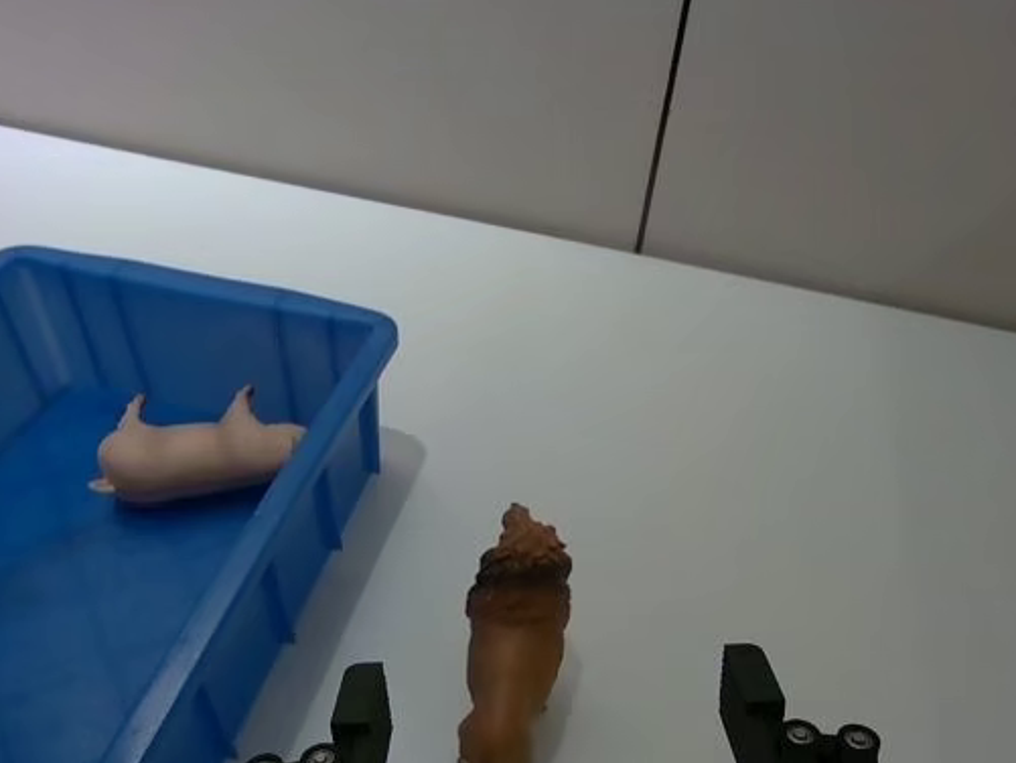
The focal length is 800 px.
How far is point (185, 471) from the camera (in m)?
0.33
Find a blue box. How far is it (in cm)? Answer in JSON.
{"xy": [9, 678], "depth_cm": 28.1}
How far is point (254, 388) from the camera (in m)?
0.37
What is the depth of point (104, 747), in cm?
26.7
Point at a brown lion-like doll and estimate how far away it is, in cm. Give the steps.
Location: (512, 666)
Edges: (467, 679), (551, 689)
Span in pixels = sqrt((551 - 467)^2 + (689 - 679)^2) = 85 px
Actual span ≈ 2.6 cm
Distance = focal length * actual span / span in pixels = 800 * 2.6 / 85 = 24.5 cm
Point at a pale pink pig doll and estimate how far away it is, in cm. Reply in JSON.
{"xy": [197, 459], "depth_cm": 33.0}
